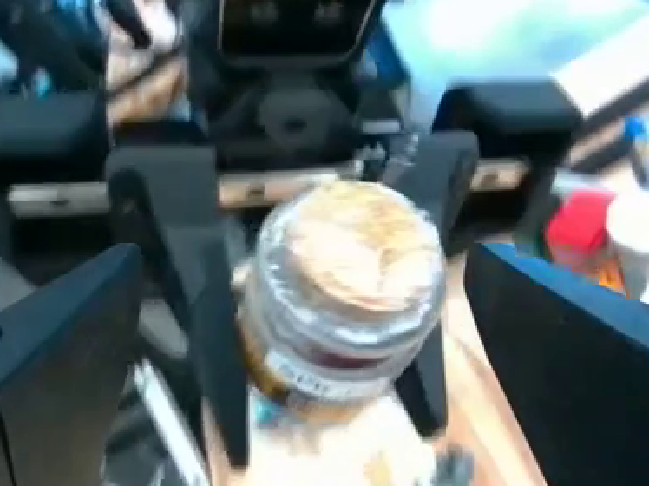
Question: Is the spice jar near (x=344, y=292) less than 3 centimetres from the gripper's fingertips?
Answer: yes

